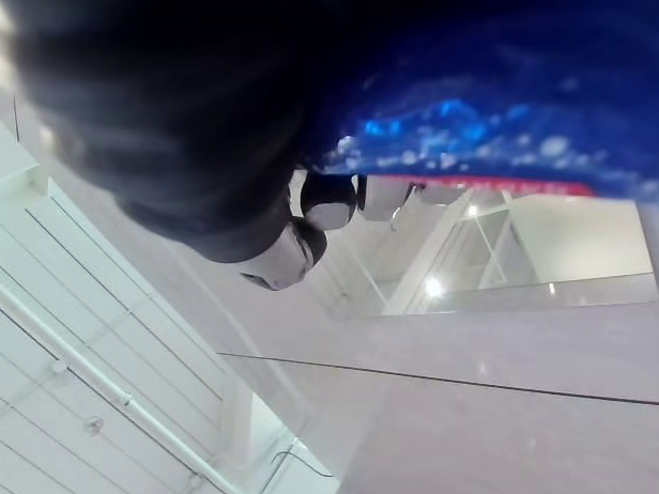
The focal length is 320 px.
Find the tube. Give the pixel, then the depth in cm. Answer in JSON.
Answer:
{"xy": [502, 110], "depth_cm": 4.7}

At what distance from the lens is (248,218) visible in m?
0.073

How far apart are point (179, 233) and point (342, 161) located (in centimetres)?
3.9

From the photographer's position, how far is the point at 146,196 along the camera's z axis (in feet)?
0.206

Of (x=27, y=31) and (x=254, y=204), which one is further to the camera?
(x=254, y=204)

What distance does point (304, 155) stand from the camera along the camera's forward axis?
0.228 feet

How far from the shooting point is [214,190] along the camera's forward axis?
0.062m

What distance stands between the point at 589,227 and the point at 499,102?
45.7cm

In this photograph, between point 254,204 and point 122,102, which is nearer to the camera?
point 122,102

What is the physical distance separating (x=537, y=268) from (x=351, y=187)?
1.501 ft

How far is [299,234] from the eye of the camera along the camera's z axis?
10.8cm

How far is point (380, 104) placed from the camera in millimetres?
57

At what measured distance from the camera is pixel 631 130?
0.040 m

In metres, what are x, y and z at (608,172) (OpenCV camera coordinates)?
(0.041, -0.011, 0.048)

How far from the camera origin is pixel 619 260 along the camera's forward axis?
1.311 ft

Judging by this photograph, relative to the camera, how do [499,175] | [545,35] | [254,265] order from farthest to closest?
[254,265] → [499,175] → [545,35]

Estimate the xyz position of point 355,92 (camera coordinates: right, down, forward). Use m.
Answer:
(0.005, -0.028, 0.059)

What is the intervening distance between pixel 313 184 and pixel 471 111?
2.47 inches
